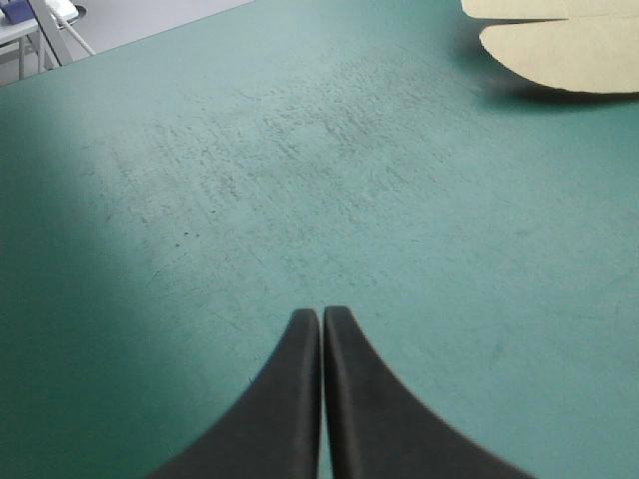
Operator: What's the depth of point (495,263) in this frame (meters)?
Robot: Roughly 0.341 meters
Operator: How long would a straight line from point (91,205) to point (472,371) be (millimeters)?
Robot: Roughly 347 millimeters
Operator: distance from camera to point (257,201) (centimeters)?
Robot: Roughly 42.2 centimeters
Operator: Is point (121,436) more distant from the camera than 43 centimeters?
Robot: No
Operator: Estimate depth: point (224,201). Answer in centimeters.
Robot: Roughly 42.7 centimeters
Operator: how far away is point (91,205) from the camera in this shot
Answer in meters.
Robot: Roughly 0.446 meters
